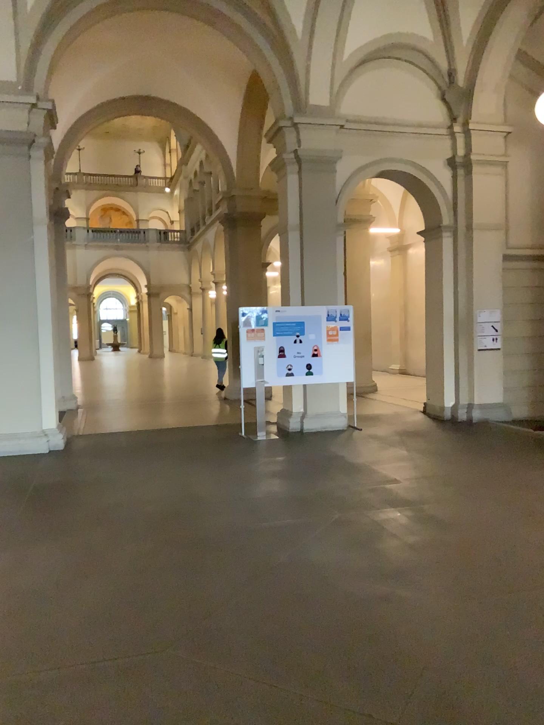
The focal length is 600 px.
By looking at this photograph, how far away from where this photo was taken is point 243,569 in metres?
3.93

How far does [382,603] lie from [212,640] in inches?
39.0

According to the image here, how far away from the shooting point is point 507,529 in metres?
4.50

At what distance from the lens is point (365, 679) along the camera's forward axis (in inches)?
105

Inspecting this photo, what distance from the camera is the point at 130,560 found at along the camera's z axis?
13.5ft

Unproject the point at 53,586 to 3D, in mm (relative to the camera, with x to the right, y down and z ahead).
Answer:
(-1339, 1430, 3715)

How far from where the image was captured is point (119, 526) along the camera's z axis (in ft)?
15.8

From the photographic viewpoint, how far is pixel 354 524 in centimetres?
475

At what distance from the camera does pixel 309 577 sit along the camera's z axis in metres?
3.77

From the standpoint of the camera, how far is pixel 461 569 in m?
3.82

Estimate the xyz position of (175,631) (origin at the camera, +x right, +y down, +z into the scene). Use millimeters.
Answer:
(-493, 1436, 3119)

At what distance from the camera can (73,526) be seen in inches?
189

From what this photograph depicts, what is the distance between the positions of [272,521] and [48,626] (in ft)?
6.73

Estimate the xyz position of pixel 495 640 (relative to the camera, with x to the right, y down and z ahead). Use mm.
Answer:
(1110, 1408, 2969)
